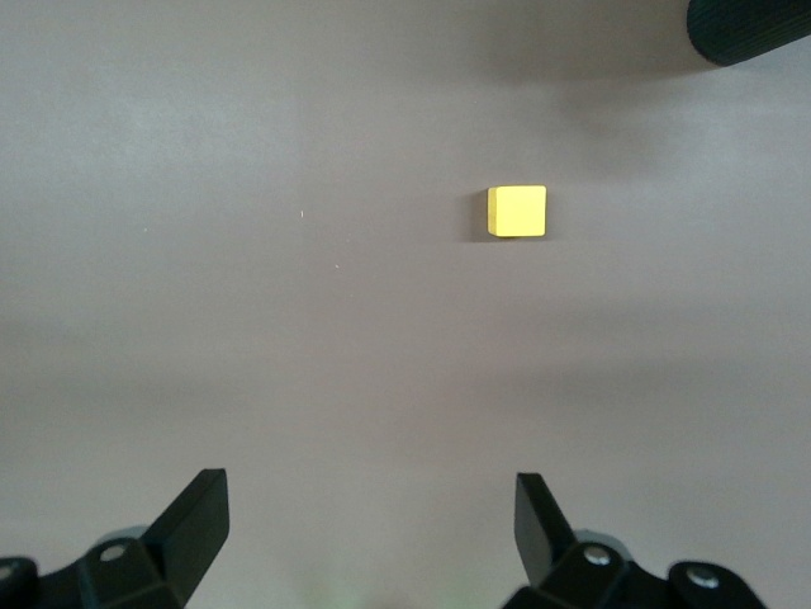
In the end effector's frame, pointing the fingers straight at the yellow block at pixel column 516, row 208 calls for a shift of 12.1 cm right and 11.8 cm up.
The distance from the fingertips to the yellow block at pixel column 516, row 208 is 37.8 cm.
